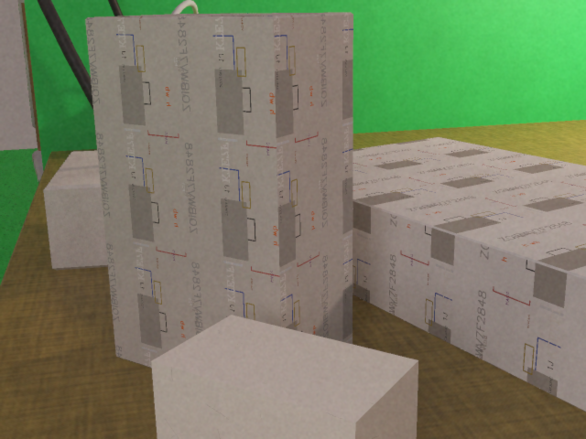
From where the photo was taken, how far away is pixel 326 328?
340 millimetres

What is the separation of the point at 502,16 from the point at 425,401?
29.94 inches

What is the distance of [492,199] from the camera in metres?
0.42

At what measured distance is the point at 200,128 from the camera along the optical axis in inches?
12.03

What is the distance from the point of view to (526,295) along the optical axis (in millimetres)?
329

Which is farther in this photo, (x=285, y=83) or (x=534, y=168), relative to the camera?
(x=534, y=168)

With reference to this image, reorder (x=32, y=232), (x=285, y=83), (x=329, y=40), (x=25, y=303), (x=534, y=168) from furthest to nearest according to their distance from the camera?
(x=32, y=232) > (x=534, y=168) > (x=25, y=303) > (x=329, y=40) > (x=285, y=83)

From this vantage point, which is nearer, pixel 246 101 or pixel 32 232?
pixel 246 101

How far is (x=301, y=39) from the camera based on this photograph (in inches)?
11.48

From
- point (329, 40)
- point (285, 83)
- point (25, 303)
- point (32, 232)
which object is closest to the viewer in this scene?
point (285, 83)

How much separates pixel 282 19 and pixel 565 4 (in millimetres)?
820

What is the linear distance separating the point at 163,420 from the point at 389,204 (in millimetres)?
208

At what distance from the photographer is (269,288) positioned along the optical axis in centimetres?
30.6

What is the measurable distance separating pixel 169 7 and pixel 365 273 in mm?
559

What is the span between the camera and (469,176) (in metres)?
0.47

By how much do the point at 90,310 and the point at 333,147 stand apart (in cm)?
18.6

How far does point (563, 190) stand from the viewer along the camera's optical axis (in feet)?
1.43

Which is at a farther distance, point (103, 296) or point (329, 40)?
point (103, 296)

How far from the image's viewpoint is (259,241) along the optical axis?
11.93 inches

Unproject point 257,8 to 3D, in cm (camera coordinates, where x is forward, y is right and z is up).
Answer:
(90.1, -4.2, 24.9)

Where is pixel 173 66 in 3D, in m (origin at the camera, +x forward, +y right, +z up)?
(0.305, -0.048, 0.061)

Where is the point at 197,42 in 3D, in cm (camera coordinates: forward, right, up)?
(29.6, -3.7, 6.9)

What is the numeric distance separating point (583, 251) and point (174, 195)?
17.8 centimetres
